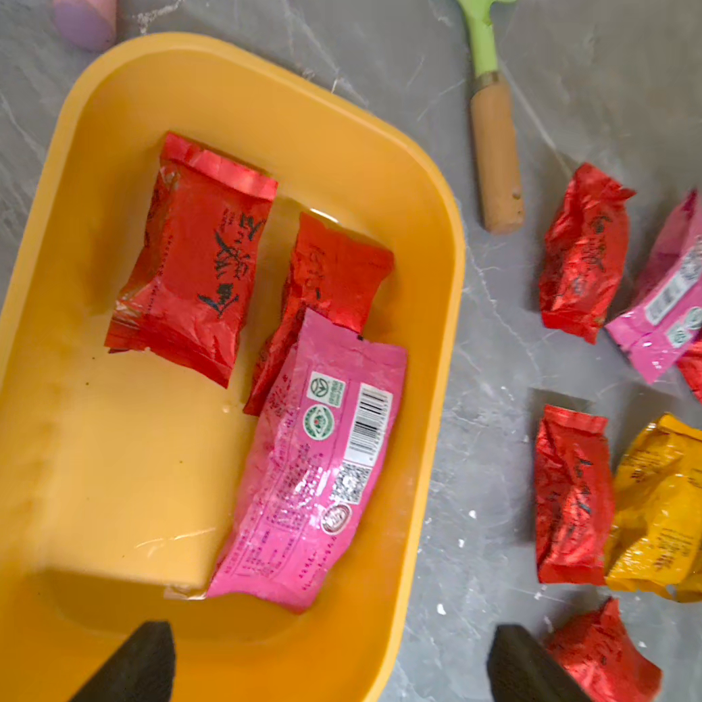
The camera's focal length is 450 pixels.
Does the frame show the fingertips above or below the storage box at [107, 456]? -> below
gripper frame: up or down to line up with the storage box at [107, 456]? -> down
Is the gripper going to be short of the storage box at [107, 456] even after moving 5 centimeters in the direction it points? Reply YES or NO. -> YES
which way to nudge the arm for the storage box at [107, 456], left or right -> left
